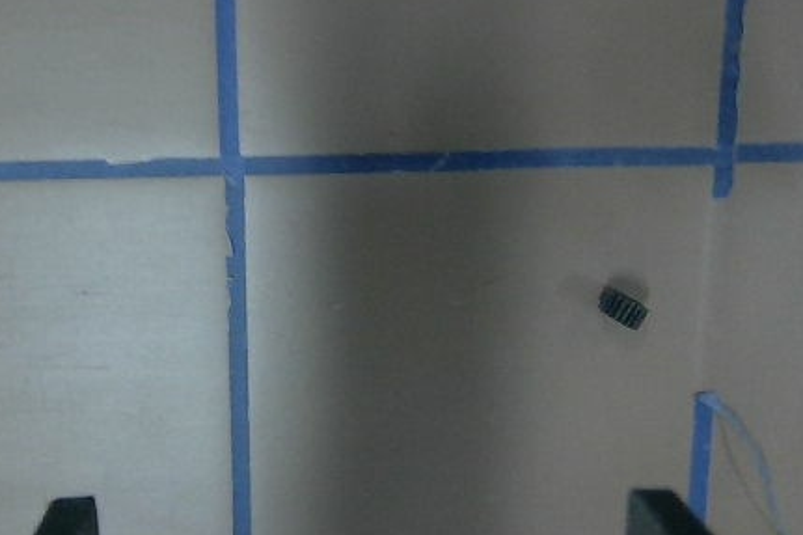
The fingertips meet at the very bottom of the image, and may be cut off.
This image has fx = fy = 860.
The bearing gear near (628,304) on the left side of the tool? Answer yes or no.
Answer: No
How far is the bearing gear near (628,304) in front of your fingers, counting only the direction they point? Roughly is fine. Reply in plain English.
Answer: The forward distance from the fingertips along the gripper's pointing direction to the bearing gear near (628,304) is 24 cm.
